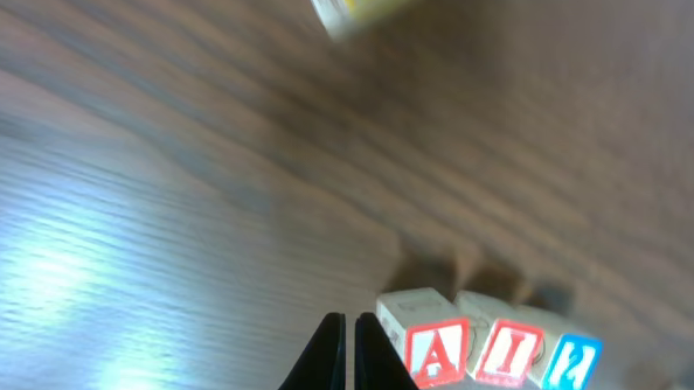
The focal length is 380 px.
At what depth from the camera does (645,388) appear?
10.02 inches

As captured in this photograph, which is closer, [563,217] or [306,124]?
[306,124]

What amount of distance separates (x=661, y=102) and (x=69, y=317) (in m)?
0.301

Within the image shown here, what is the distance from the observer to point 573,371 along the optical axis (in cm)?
18.2

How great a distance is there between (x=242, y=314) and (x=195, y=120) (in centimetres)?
8.1

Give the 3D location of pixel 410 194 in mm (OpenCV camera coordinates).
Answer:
(29, 0, 172)

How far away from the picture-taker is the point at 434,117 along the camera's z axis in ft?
0.550

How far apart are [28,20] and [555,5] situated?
20.8cm

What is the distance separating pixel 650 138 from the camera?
0.210 m

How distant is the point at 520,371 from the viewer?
172 mm

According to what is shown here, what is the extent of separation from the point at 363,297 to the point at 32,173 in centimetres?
13.5

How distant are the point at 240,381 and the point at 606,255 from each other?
21.0cm

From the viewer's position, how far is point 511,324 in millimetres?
165

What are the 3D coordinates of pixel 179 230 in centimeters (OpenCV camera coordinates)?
(-6.4, 1.4, 14.5)

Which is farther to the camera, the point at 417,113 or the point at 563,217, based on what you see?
the point at 563,217

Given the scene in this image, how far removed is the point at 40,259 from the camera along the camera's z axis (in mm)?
133

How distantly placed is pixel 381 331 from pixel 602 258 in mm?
195

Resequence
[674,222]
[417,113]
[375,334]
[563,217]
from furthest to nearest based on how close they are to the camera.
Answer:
[674,222]
[563,217]
[417,113]
[375,334]

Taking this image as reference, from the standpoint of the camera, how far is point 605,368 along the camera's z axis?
0.238m

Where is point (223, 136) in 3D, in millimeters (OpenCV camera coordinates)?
(-46, -22, 143)

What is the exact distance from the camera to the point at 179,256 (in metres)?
0.147

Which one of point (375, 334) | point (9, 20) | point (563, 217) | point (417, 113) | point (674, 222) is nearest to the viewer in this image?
point (375, 334)

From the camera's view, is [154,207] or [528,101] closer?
[154,207]
